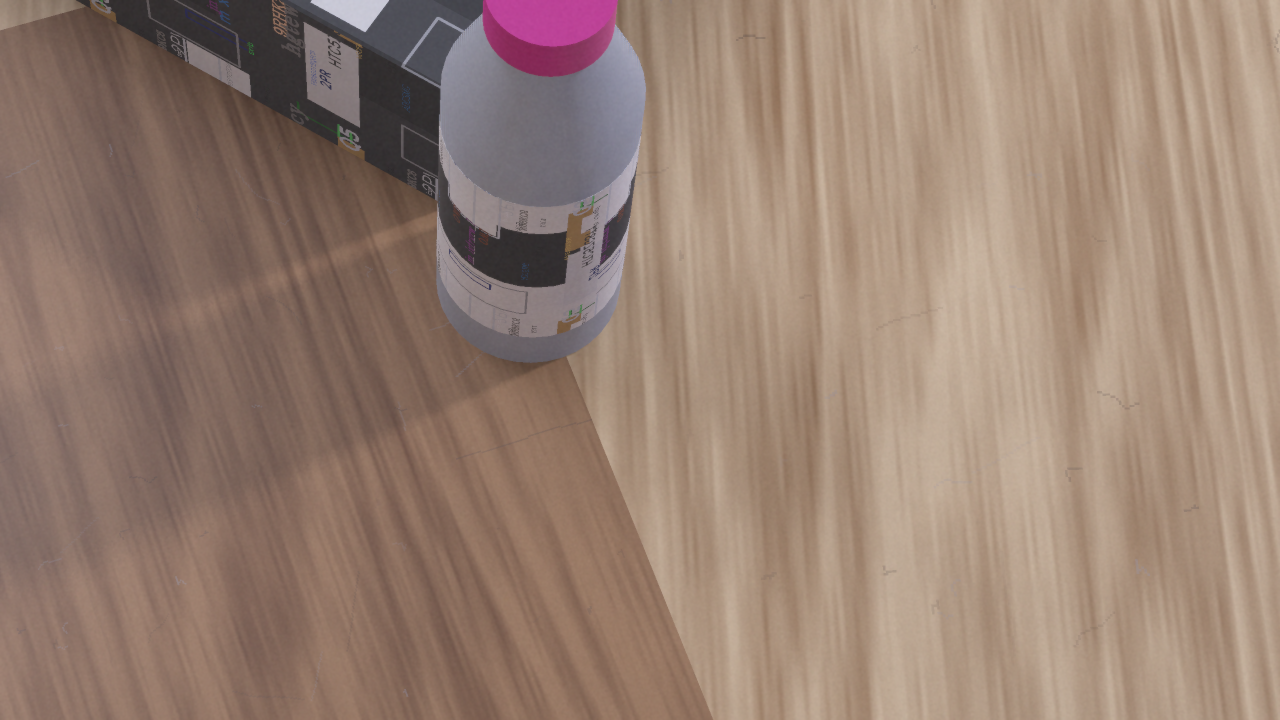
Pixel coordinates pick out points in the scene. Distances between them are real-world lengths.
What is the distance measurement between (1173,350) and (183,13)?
0.900 feet

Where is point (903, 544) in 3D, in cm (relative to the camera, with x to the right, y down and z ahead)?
(6.7, 4.7, 81.5)

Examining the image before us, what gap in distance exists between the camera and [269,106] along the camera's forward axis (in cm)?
85.6

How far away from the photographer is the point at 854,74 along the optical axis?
875mm

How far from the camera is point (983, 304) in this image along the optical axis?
2.779 ft

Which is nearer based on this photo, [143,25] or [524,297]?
[524,297]

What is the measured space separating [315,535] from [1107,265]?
223mm

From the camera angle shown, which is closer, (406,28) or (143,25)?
(406,28)

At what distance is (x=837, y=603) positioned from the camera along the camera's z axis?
0.81 m

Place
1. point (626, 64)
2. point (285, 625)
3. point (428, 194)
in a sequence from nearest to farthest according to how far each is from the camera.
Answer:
point (626, 64) → point (285, 625) → point (428, 194)

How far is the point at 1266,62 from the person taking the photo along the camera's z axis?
886 mm

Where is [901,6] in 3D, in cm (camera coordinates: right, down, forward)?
(7.2, -9.8, 88.6)

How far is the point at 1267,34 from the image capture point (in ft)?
2.92

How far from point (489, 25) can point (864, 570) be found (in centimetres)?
18.4

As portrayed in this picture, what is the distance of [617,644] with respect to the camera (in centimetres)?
79.8

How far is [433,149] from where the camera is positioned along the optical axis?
825mm

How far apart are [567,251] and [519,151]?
0.05m

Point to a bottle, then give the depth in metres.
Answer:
[536,175], 0.741 metres
